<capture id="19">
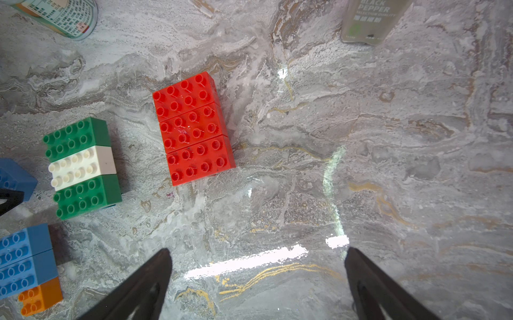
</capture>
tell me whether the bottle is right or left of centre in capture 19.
left
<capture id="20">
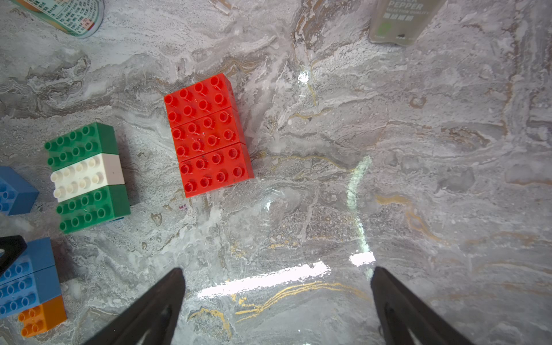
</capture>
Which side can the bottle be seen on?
left
